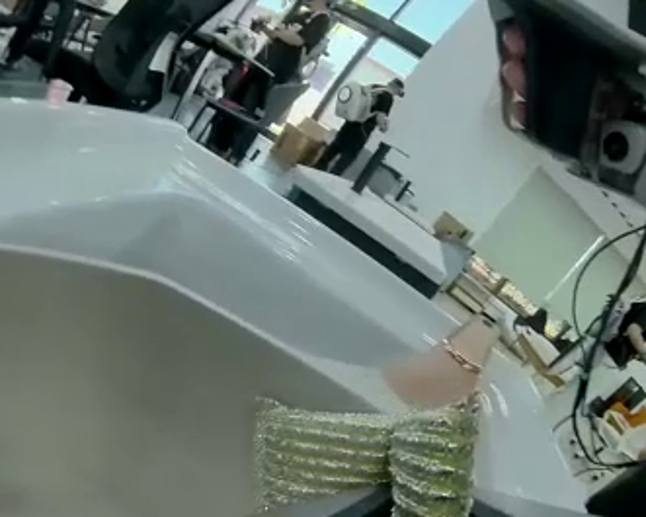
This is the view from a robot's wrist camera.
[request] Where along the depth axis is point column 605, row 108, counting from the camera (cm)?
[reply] ~12.7 centimetres.
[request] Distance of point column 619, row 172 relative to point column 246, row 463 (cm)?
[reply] ~25.8 centimetres.
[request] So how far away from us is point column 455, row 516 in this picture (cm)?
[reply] ~5.8 centimetres.
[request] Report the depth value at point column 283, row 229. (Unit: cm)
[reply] ~24.3 centimetres.
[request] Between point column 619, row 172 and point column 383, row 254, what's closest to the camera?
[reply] Point column 619, row 172.
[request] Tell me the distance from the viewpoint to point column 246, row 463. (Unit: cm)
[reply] ~10.6 centimetres.
